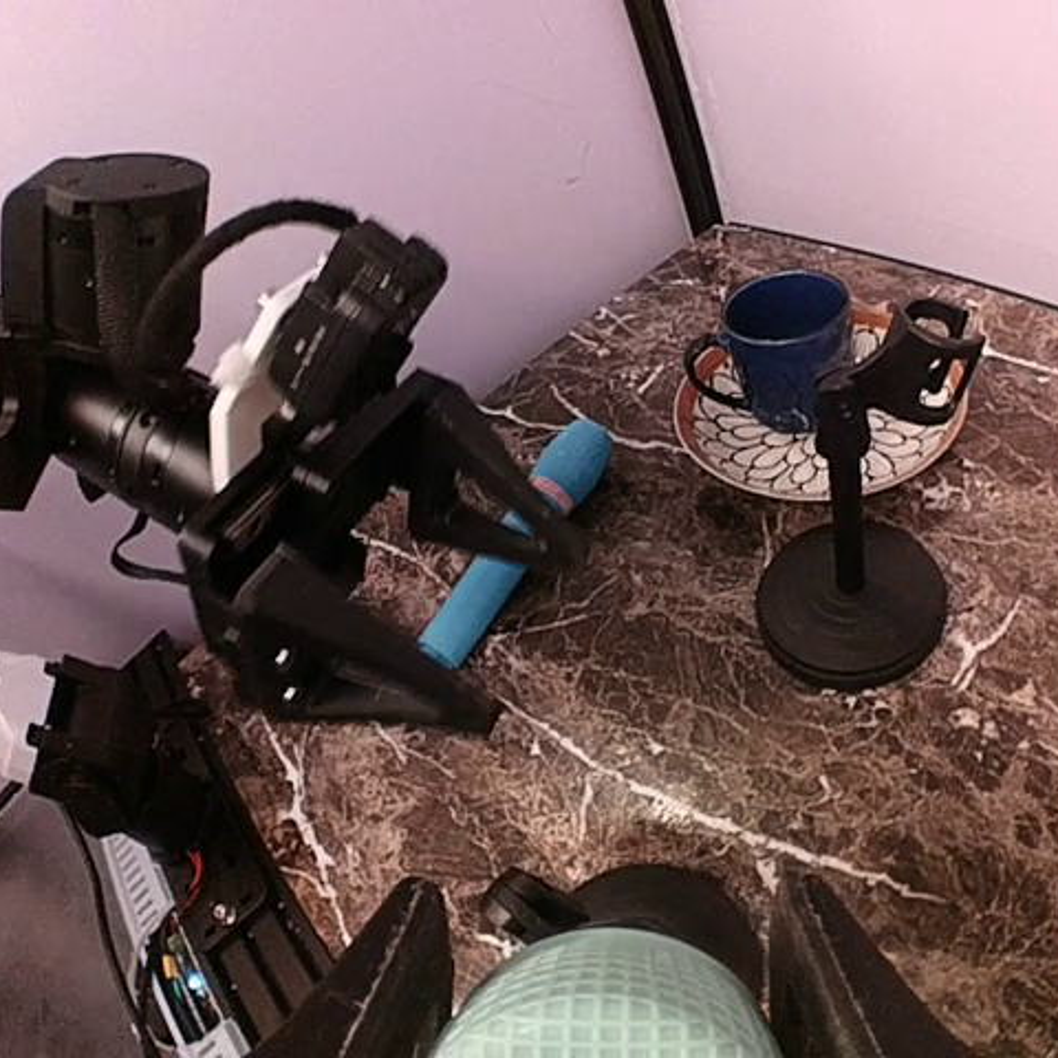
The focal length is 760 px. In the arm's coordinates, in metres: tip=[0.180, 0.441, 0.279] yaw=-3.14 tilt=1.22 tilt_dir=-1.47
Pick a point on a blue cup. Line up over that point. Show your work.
Blue cup: at (772, 362)
Where the gripper would land: (770, 1044)
Offset right in the image ~ 0.058 m
Offset up in the image ~ 0.373 m
Image right, in the arm's axes = (cos(yaw), sin(yaw)) = (cos(-3.14), sin(-3.14)) = (-1.000, -0.002)
Image up, in the arm's axes = (-sin(yaw), cos(yaw)) = (0.002, -1.000)
Move = offset right * image right + offset up * image up = 0.058 * (-1.000, -0.002) + 0.373 * (0.002, -1.000) = (-0.057, -0.373) m
Target = tip + move = (0.180, 0.441) + (-0.057, -0.373) = (0.123, 0.068) m
Distance to move = sqrt((-0.057)**2 + (-0.373)**2) = 0.377 m
Already lined up (within 0.02 m)? 0.377 >= 0.02, so no
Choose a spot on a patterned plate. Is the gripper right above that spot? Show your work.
Patterned plate: at (772, 463)
Where the gripper would land: (770, 1044)
Offset right in the image ~ 0.045 m
Offset up in the image ~ 0.353 m
Image right, in the arm's axes = (cos(yaw), sin(yaw)) = (cos(-3.14), sin(-3.14)) = (-1.000, -0.002)
Image up, in the arm's axes = (-sin(yaw), cos(yaw)) = (0.002, -1.000)
Move = offset right * image right + offset up * image up = 0.045 * (-1.000, -0.002) + 0.353 * (0.002, -1.000) = (-0.044, -0.353) m
Target = tip + move = (0.180, 0.441) + (-0.044, -0.353) = (0.136, 0.088) m
Distance to move = sqrt((-0.044)**2 + (-0.353)**2) = 0.356 m
Lined up (within 0.02 m)? 0.356 >= 0.02, so no
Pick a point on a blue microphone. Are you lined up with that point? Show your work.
Blue microphone: at (567, 472)
Where the gripper would land: (770, 1044)
Offset right in the image ~ -0.093 m
Offset up in the image ~ 0.360 m
Image right, in the arm's axes = (cos(yaw), sin(yaw)) = (cos(-3.14), sin(-3.14)) = (-1.000, -0.002)
Image up, in the arm's axes = (-sin(yaw), cos(yaw)) = (0.002, -1.000)
Move = offset right * image right + offset up * image up = -0.093 * (-1.000, -0.002) + 0.360 * (0.002, -1.000) = (0.094, -0.360) m
Target = tip + move = (0.180, 0.441) + (0.094, -0.360) = (0.274, 0.081) m
Distance to move = sqrt(0.094**2 + (-0.360)**2) = 0.372 m
Lined up (within 0.02 m)? 0.372 >= 0.02, so no
